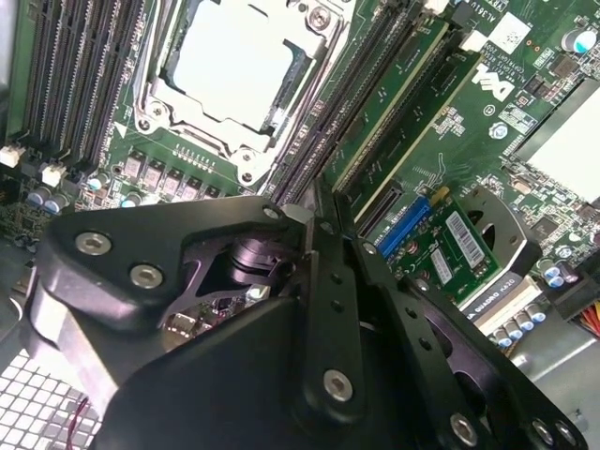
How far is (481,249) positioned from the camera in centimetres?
14.2

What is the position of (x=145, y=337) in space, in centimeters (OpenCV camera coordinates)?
(-2.8, 2.1, 6.8)

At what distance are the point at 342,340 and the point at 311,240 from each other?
46 mm

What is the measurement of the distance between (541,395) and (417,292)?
4.0cm

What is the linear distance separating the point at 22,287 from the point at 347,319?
0.695 ft

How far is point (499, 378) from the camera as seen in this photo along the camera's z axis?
0.300ft

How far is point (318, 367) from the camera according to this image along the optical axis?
6.5cm

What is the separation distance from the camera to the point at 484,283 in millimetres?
134

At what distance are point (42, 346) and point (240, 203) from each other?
0.195 ft

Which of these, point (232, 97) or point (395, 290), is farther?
point (232, 97)

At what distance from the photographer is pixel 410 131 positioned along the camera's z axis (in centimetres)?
15.5

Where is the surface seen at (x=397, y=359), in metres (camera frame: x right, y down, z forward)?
(0.022, 0.030, 0.082)

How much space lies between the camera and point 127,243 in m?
0.075

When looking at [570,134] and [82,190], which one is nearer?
[570,134]

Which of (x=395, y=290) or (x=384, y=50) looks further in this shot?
(x=384, y=50)

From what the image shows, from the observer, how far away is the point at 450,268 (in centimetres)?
15.3

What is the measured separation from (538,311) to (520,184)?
0.300 ft

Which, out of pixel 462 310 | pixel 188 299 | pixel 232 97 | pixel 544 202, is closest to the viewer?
pixel 188 299

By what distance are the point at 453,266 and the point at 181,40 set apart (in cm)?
14.7

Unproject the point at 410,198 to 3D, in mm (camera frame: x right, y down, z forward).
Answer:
(59, -13, 196)

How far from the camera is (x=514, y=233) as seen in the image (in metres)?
0.135

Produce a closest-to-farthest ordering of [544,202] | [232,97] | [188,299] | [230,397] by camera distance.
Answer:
[230,397], [188,299], [232,97], [544,202]

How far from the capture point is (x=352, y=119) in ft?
0.569
